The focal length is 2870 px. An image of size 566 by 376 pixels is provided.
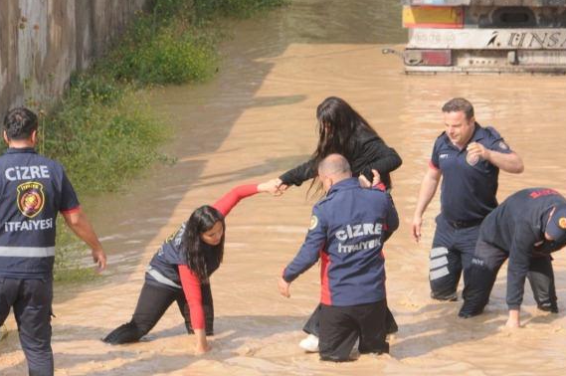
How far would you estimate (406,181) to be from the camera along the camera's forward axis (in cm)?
2506

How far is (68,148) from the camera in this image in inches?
1019

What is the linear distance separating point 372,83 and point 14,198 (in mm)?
17901

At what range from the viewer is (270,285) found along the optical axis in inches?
792

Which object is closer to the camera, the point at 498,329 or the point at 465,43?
the point at 498,329

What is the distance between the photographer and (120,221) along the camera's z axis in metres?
23.0

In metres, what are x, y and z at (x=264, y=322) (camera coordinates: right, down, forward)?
(-0.12, 0.88, 18.69)

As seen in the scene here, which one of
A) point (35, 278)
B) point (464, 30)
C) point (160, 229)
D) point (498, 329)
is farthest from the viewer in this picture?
point (464, 30)

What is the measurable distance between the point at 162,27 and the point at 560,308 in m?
17.3

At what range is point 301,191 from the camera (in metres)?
24.7

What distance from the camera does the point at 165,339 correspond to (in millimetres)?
17987

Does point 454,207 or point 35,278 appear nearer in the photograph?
point 35,278

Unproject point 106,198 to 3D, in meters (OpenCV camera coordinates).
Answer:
(-1.49, 0.09, 24.20)

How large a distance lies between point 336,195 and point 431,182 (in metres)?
3.02

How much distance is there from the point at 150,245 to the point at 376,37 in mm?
16235

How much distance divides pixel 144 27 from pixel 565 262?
15129 mm

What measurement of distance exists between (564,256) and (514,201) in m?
3.41

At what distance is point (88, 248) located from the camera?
21.5 m

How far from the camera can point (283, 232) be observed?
2252 centimetres

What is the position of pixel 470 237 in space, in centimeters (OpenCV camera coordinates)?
(125, 33, 1916)

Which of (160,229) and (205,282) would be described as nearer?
(205,282)

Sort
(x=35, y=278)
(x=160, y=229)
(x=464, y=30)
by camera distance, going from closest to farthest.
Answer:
(x=35, y=278) < (x=160, y=229) < (x=464, y=30)

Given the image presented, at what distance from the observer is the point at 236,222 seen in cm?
2310
